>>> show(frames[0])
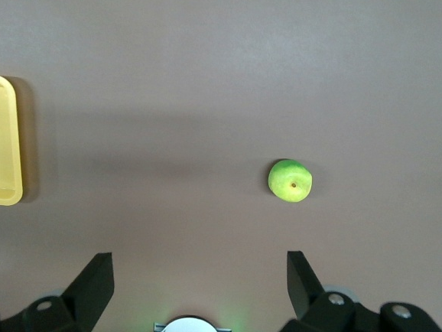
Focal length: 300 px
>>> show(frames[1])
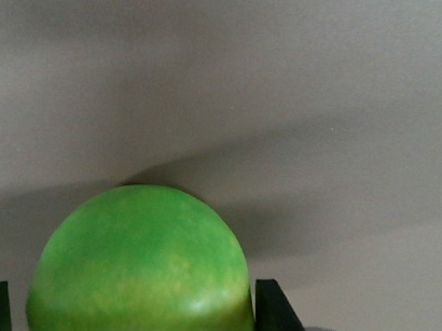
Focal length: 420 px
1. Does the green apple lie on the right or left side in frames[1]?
Left.
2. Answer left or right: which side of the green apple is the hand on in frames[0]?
Left.
